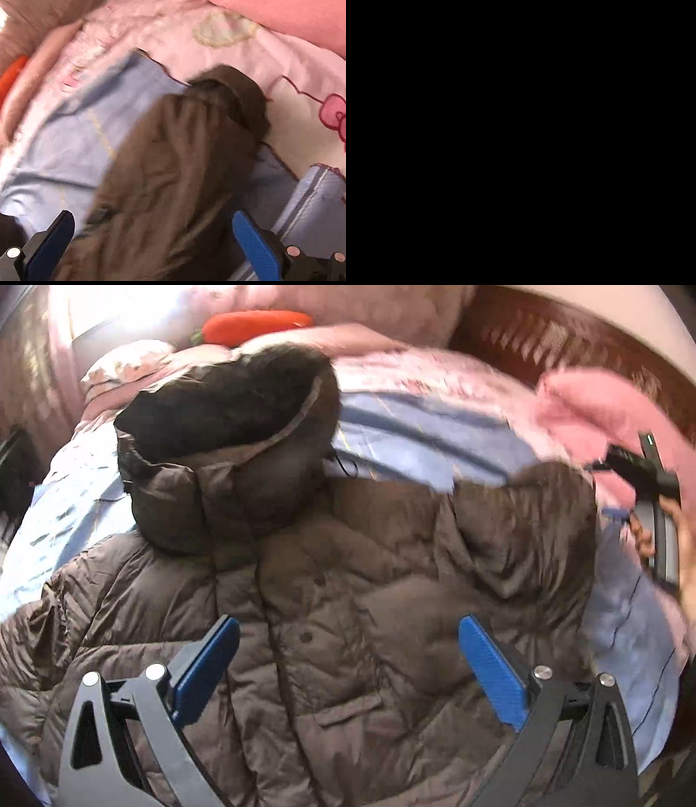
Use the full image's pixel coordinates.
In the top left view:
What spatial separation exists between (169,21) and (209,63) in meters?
0.190

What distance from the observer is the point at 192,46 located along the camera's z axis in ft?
0.960

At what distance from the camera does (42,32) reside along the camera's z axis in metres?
0.905

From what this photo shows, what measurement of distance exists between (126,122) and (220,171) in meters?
0.183

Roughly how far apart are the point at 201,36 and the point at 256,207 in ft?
0.893

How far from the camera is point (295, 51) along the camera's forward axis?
0.195 m

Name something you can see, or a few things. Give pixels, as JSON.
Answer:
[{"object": "pink Hello Kitty quilt", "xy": [314, 84]}]

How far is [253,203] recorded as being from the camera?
16.2 cm

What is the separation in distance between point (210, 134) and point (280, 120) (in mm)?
91

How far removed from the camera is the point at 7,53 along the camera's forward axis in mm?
822

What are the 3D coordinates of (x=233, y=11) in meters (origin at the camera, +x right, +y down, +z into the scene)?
(0.115, -0.235, 0.282)

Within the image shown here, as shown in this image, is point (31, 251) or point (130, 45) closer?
point (31, 251)

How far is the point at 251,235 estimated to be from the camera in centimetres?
8.4

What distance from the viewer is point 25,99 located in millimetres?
731

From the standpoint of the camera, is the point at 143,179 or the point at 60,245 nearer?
the point at 60,245

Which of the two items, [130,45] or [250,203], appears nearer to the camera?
[250,203]

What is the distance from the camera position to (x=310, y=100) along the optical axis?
0.545ft

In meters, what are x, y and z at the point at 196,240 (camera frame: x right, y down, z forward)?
(0.018, 0.071, 0.124)
